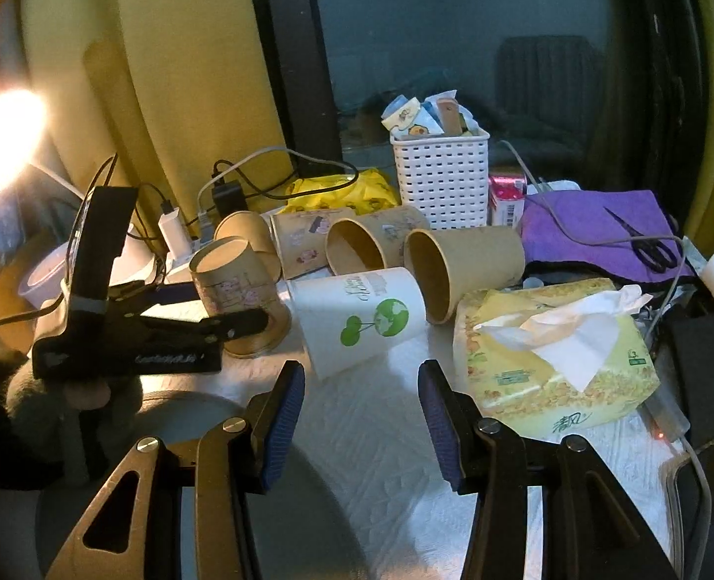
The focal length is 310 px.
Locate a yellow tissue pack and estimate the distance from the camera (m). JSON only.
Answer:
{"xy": [554, 354], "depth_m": 0.108}

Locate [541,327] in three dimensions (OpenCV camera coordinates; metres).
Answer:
(0.093, 0.019, 0.133)

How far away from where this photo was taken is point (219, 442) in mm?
68

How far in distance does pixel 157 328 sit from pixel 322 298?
0.100 meters

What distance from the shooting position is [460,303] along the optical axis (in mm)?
197

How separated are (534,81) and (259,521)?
0.741 metres

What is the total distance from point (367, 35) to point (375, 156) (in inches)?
7.64

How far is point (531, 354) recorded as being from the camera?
0.432ft

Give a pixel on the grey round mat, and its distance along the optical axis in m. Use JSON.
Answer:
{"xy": [315, 507], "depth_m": 0.139}

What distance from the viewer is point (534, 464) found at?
0.063m

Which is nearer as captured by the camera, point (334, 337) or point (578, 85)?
point (334, 337)

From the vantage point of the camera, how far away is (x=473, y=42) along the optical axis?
35.8cm

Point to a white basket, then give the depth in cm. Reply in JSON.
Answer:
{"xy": [440, 177], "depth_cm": 28.7}

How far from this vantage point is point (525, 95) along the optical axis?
0.439 meters

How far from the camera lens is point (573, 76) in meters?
0.422

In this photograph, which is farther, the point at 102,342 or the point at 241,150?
the point at 241,150

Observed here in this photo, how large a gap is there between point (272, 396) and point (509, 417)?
0.371ft

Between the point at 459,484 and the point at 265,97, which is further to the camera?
the point at 265,97

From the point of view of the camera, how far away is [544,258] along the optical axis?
231 millimetres

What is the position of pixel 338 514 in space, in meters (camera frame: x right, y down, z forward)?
(-0.011, 0.124, 0.135)
